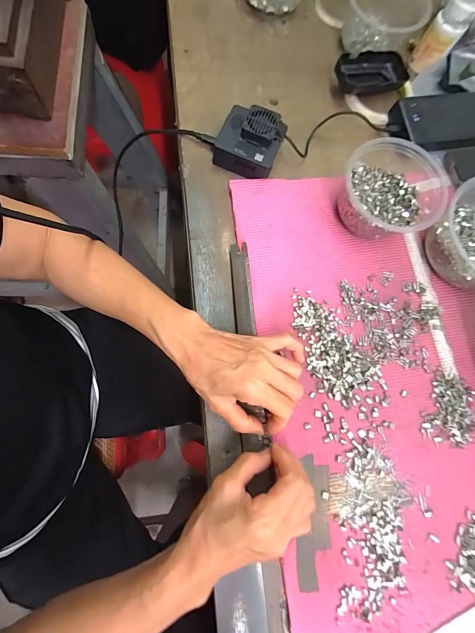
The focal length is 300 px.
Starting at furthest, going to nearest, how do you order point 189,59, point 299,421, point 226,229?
point 189,59
point 226,229
point 299,421

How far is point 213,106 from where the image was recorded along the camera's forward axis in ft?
1.38

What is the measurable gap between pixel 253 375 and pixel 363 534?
212 mm

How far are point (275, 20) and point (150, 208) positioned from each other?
2.361ft

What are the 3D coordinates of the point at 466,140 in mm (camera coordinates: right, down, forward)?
(309, -241, 435)

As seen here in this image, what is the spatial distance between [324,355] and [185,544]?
0.23 meters

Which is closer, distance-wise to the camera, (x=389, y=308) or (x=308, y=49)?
(x=389, y=308)

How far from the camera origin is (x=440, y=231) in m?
0.37

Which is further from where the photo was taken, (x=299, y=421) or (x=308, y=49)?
(x=308, y=49)

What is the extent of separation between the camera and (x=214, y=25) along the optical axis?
1.413ft

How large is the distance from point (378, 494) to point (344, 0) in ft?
2.25

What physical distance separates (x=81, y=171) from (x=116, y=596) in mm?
539

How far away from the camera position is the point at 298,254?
1.232ft

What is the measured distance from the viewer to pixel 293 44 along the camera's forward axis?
1.522ft

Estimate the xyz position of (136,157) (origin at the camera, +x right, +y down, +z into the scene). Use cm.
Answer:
(-28.8, -44.5, 80.6)

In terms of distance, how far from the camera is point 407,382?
14.19 inches

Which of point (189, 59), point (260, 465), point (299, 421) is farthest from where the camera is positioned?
point (189, 59)

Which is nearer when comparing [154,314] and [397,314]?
[154,314]

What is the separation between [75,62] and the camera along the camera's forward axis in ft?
1.43

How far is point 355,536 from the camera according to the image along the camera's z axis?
1.030 ft

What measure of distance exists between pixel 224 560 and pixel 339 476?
152mm

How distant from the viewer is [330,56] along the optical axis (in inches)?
17.94

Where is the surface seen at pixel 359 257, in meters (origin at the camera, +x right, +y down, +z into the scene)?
(0.151, -0.075, 0.389)
